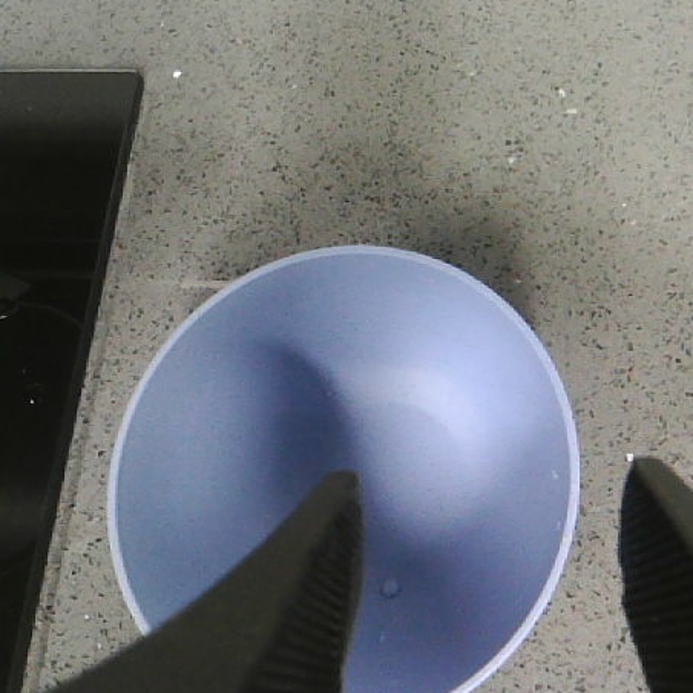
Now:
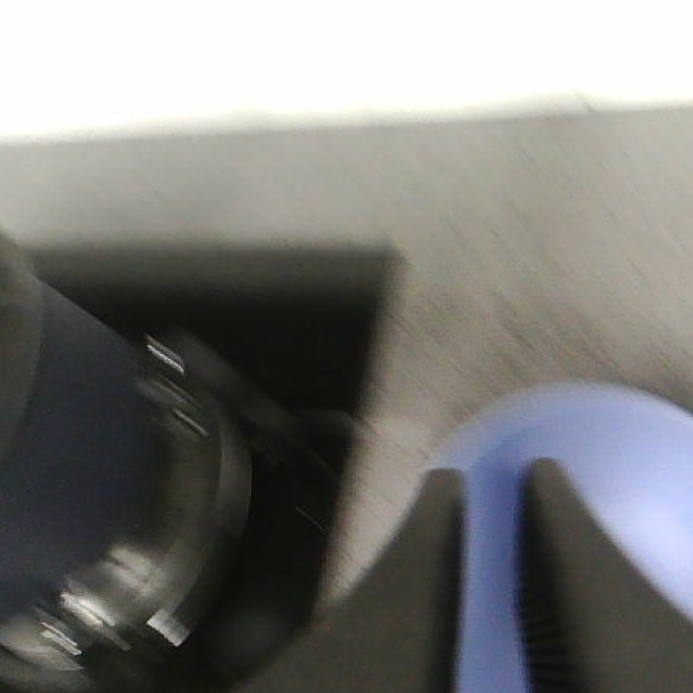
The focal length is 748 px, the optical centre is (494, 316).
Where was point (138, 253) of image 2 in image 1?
out of view
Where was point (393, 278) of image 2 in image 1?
[134, 112]
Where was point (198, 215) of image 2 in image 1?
out of view
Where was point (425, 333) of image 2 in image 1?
[178, 180]
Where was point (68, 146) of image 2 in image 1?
out of view
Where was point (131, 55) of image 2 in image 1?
out of view
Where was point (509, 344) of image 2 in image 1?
[281, 191]
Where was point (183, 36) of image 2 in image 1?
out of view
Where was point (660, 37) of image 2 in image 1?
out of view
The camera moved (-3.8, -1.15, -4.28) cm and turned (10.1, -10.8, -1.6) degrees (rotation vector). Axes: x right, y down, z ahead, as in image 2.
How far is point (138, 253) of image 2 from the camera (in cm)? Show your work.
Match in image 1: out of view, so can't triangulate
Depth by eye ≈ 50.7 cm
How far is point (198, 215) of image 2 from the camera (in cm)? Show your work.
Match in image 1: out of view, so can't triangulate
Depth by eye ≈ 51.1 cm
